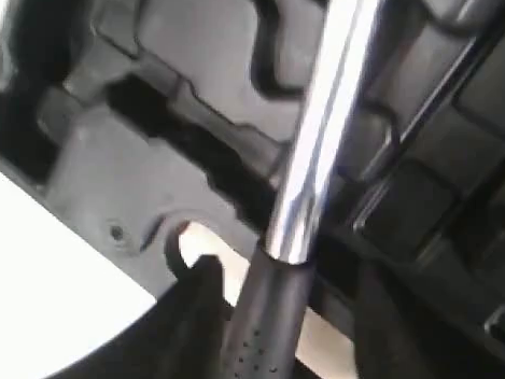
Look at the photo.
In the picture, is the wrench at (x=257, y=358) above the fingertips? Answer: No.
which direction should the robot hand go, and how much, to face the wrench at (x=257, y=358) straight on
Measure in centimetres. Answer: 0.6 cm to the left and 1.5 cm down to line up with the wrench at (x=257, y=358).
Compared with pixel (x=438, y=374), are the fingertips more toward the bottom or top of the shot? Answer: The fingertips are nearer the top of the shot than pixel (x=438, y=374).
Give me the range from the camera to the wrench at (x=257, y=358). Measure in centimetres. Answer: Looks like 12.8 cm.
